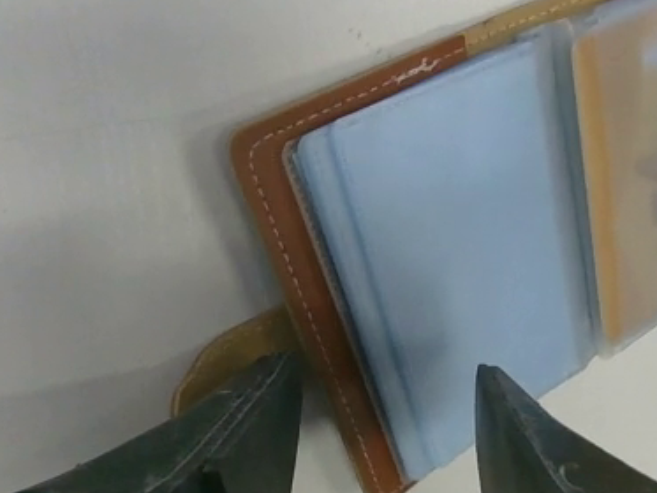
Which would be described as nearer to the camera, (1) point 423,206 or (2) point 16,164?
(2) point 16,164

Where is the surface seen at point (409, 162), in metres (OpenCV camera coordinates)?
(0.017, -0.018, 0.148)

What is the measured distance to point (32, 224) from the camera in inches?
5.18

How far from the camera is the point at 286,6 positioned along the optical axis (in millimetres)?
140

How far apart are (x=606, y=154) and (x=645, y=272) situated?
4.0cm

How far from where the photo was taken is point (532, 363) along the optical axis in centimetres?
18.0

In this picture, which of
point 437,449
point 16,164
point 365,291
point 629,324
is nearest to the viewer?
point 16,164

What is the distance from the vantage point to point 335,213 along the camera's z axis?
0.467 ft

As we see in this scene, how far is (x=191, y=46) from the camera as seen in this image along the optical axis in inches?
5.30

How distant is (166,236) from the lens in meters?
0.142

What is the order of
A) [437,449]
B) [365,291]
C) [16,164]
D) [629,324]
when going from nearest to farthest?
1. [16,164]
2. [365,291]
3. [437,449]
4. [629,324]

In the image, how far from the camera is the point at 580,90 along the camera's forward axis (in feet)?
0.540

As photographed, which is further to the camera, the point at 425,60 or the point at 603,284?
the point at 603,284

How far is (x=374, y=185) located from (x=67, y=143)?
5.8cm

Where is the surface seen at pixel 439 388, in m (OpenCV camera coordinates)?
(0.027, 0.034, 0.162)

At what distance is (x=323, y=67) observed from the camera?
0.146 metres

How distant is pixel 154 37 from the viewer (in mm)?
132

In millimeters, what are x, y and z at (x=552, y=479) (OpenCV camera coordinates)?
(26, 28, 78)

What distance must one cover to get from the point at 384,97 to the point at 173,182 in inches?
1.84

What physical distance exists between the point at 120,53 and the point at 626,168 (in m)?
0.126

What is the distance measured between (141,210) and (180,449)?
0.194 ft

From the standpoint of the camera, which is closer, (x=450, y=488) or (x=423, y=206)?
(x=423, y=206)

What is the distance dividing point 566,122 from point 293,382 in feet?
0.296
